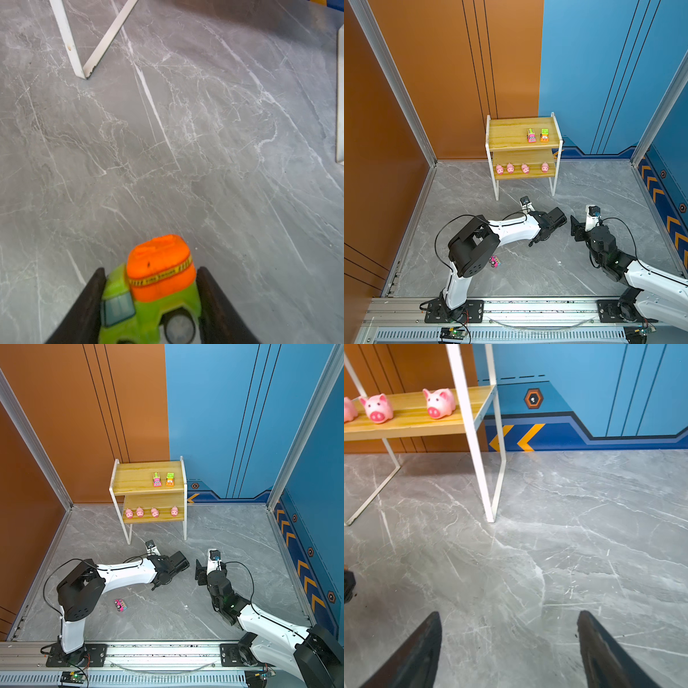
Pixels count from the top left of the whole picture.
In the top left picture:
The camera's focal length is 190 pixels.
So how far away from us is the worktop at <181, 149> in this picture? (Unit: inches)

about 7.5 inches

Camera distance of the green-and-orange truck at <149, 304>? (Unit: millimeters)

about 78 millimeters

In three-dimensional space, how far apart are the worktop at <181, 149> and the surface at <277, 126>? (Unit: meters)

about 0.108 meters

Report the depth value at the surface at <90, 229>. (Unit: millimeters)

about 154 millimeters

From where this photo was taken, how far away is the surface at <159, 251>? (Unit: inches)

about 3.4 inches

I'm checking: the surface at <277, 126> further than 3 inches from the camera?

yes

